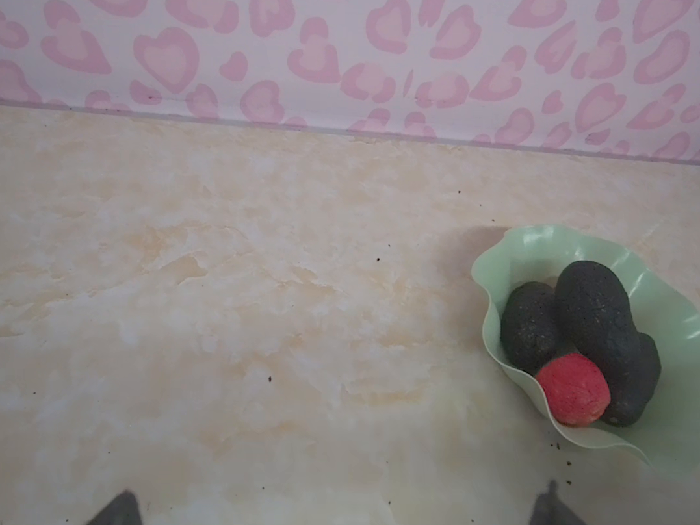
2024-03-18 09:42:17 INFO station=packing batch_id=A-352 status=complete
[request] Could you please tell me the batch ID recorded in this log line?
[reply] The batch ID is A-352.
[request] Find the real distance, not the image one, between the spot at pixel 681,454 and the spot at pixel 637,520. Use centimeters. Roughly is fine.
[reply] About 6 centimetres.
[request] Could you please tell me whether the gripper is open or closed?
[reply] It looks open.
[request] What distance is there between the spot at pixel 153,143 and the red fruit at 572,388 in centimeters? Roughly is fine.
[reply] About 49 centimetres.
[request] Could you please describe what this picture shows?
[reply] A wavy-edged pale green bowl holding dark, avocado-like items and a round red item sits on a beige marbled surface, with a pink heart-patterned covering behind it.
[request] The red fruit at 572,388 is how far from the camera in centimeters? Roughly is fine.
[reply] About 36 centimetres.
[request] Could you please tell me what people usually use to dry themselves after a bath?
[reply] A towel.
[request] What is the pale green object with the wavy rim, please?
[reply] A bowl.
